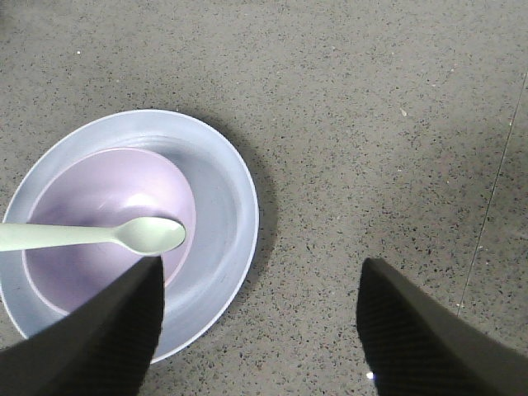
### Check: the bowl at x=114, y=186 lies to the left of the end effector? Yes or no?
yes

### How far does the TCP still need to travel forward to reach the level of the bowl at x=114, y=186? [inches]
approx. 9 inches

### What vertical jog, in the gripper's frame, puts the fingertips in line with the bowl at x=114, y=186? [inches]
down 2 inches

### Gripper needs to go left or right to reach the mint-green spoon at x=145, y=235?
left

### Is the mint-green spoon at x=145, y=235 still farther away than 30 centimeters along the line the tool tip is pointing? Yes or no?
no

